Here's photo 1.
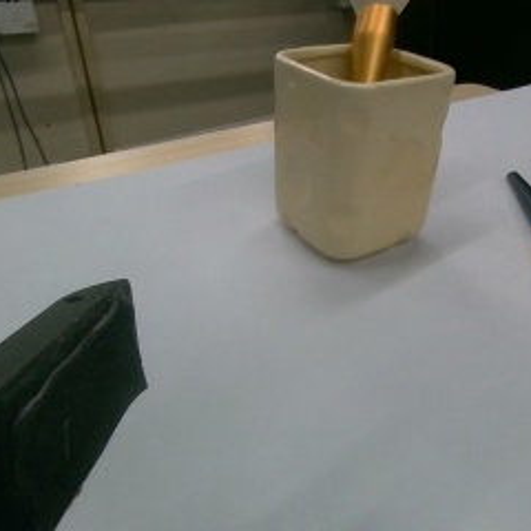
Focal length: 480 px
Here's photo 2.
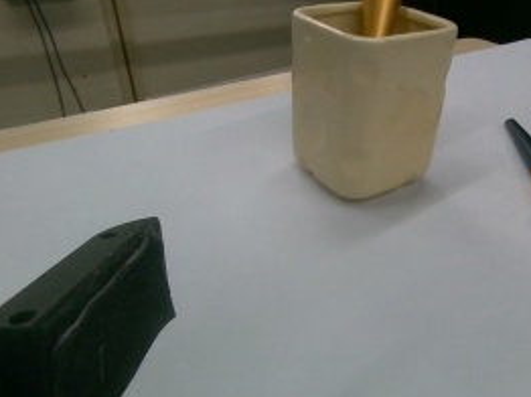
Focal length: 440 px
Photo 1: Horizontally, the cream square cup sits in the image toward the right.
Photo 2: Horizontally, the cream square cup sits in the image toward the right.
